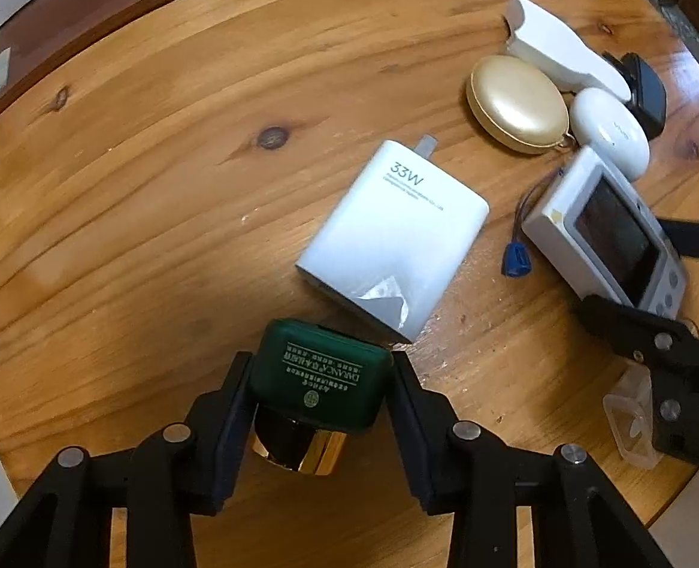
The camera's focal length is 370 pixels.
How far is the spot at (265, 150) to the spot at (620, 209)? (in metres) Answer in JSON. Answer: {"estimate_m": 0.157}
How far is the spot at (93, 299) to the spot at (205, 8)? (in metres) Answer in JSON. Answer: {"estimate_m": 0.170}
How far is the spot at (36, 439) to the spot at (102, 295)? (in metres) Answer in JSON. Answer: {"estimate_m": 0.086}
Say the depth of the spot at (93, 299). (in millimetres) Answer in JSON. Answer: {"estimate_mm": 130}
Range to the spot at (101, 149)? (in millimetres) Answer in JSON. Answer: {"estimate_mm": 140}
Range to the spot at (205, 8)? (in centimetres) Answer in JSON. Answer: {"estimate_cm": 15.5}
